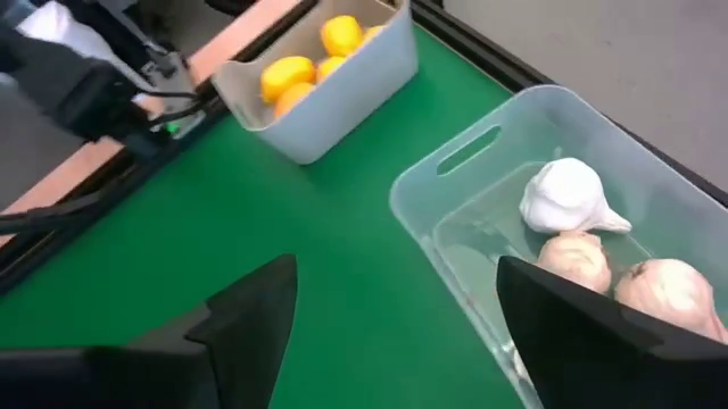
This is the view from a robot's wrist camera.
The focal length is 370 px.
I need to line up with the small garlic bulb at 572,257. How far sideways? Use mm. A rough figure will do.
Right: 119 mm

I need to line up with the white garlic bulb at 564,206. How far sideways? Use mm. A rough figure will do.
Right: 116 mm

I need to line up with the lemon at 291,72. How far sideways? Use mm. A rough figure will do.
Left: 88 mm

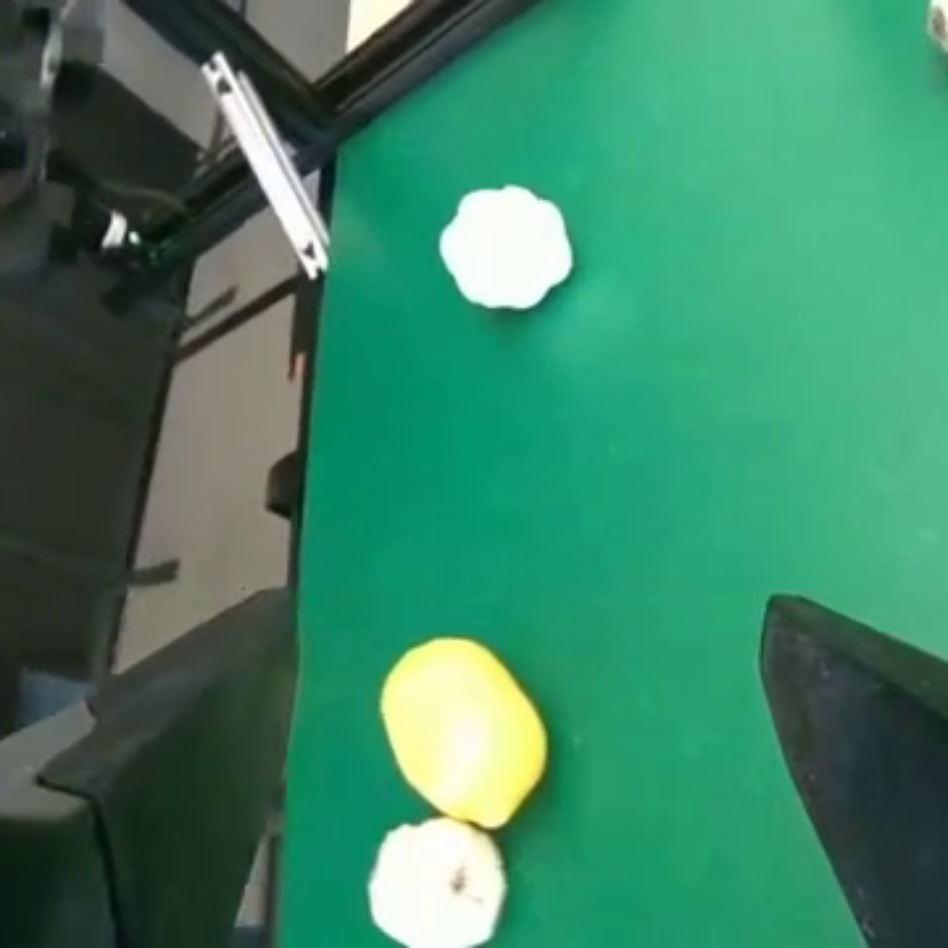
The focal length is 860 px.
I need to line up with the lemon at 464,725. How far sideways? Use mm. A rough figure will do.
Left: 8 mm

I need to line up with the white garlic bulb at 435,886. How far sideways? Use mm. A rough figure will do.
Left: 18 mm

